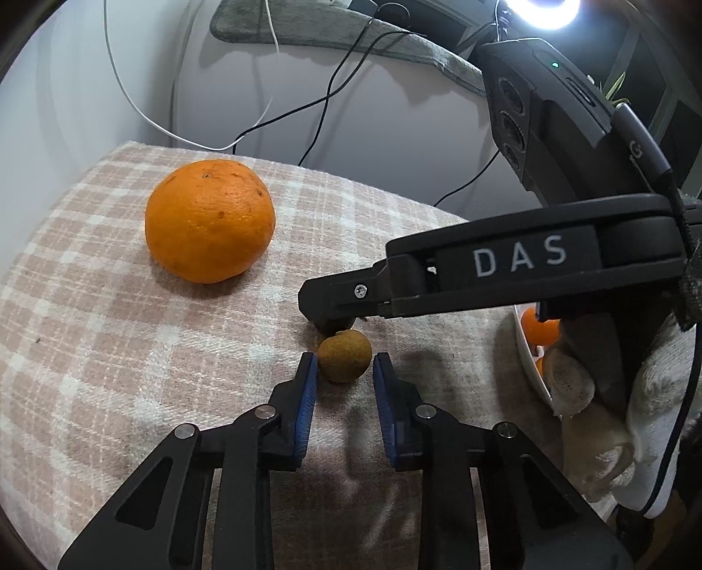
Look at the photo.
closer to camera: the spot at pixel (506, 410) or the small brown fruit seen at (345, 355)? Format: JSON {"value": "small brown fruit seen at (345, 355)"}
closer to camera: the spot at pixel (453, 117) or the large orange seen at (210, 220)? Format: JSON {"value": "large orange seen at (210, 220)"}
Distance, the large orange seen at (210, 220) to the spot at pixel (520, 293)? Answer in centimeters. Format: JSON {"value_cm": 11.4}
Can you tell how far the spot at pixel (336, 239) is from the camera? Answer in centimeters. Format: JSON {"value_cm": 19.2}
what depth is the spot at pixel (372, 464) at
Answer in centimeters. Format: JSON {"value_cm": 10.5}
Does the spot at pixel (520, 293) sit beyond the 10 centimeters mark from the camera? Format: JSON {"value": false}
